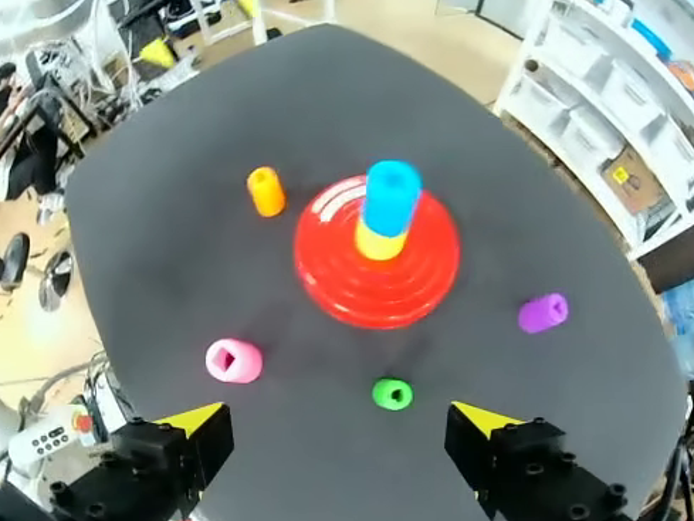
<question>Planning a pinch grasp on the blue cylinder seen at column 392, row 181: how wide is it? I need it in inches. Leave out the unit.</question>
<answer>1.4</answer>
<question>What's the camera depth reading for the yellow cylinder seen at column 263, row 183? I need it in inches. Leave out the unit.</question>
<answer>10.9</answer>
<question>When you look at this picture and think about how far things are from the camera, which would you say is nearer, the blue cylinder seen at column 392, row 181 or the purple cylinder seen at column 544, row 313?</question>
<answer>blue cylinder</answer>
